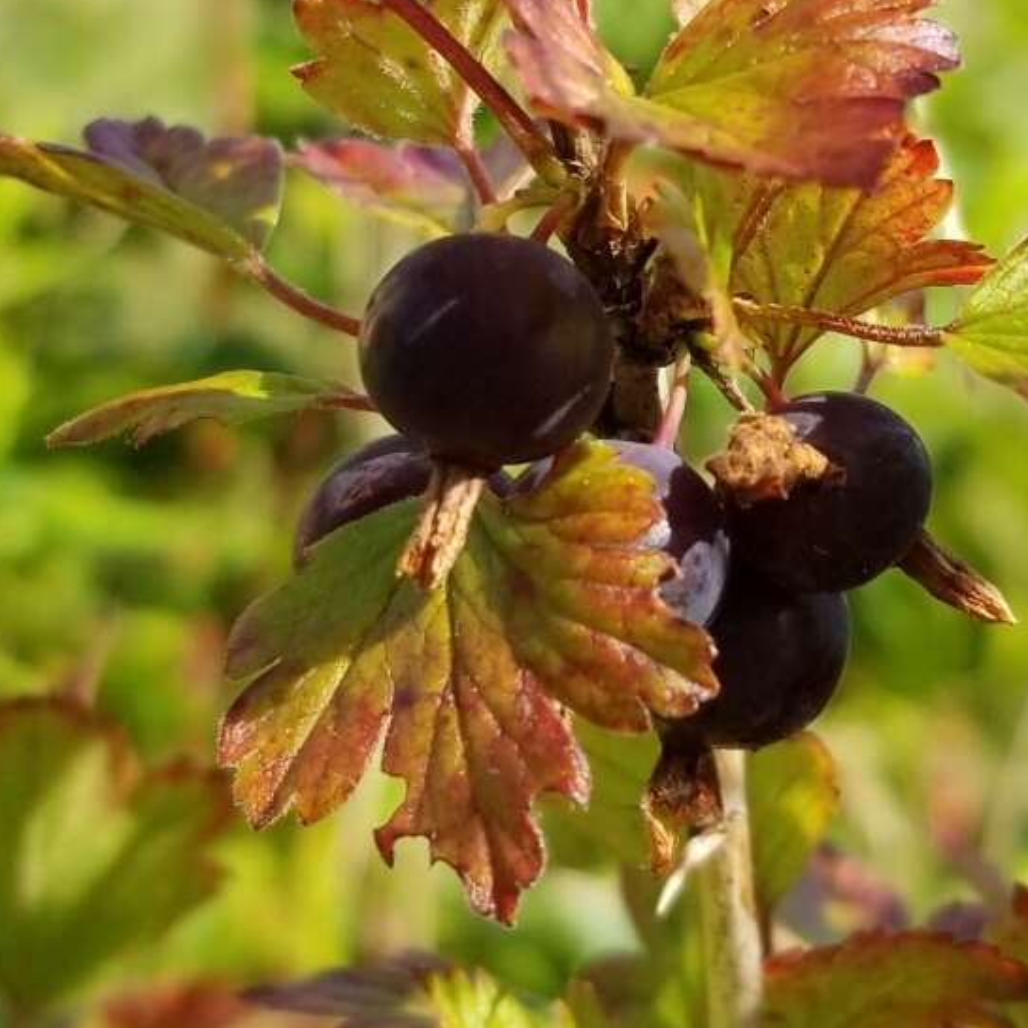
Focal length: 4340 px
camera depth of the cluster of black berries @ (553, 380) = 19 centimeters
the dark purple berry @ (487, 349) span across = 1 centimeter
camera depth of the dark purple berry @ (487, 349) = 18 centimeters
